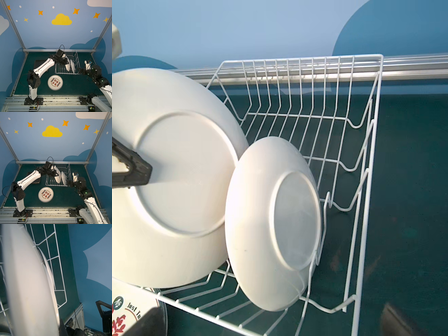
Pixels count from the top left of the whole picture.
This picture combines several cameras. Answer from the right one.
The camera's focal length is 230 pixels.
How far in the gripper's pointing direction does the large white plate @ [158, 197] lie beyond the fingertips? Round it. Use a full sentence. In the pointing direction, the distance still to close between the jaws and the large white plate @ [158, 197] is 11 centimetres.
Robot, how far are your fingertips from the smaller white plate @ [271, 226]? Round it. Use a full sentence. From the fingertips, the distance to the smaller white plate @ [271, 226] comes to 15 centimetres.
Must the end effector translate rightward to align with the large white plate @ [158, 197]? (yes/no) no
